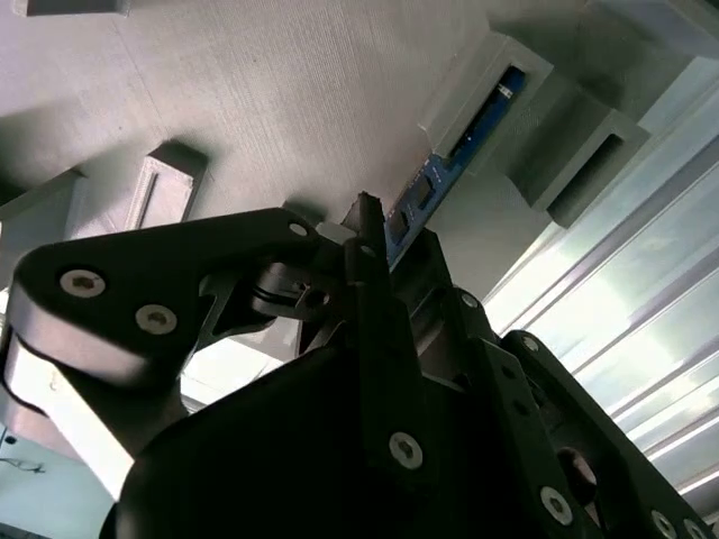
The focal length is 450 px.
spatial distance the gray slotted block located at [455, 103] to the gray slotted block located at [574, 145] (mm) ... 37
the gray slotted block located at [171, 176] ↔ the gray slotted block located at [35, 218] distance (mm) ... 47
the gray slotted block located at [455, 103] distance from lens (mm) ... 129
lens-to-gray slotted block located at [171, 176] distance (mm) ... 149
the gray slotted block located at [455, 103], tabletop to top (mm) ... 24
